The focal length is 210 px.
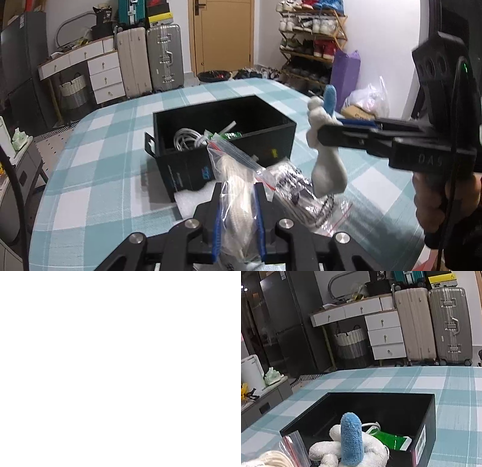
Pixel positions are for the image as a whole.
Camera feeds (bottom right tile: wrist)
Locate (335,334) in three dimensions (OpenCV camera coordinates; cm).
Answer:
(-27.8, -38.7, 225.8)

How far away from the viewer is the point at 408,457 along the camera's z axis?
16.3 centimetres

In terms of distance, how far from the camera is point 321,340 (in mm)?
2478

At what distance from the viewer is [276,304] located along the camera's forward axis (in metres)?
2.359

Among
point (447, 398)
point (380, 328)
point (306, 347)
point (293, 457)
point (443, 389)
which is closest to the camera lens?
point (293, 457)

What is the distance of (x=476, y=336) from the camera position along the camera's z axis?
81.32 inches

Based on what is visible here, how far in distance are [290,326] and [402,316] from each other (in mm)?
1342

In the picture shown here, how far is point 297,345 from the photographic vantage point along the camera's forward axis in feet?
8.087

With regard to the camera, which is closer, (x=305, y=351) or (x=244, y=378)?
(x=244, y=378)

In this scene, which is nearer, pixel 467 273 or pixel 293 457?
pixel 293 457

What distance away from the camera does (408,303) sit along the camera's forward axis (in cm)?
181.5

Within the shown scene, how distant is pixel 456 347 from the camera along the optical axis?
1.740 meters

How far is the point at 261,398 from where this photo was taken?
103.2 centimetres

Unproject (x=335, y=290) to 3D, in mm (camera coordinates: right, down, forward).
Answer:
(-306, -1003, 2446)

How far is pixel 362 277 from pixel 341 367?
3.640 feet

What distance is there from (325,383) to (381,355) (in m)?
1.544

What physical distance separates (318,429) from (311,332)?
2.205 metres
